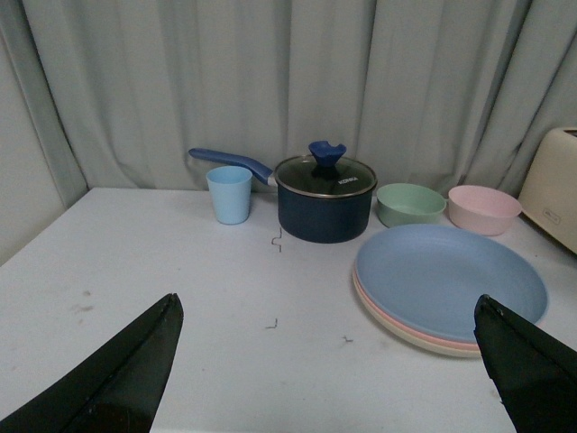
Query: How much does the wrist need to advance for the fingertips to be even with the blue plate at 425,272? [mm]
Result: 324
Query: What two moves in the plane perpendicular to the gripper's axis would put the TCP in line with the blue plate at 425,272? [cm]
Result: right: 18.5 and down: 24.5
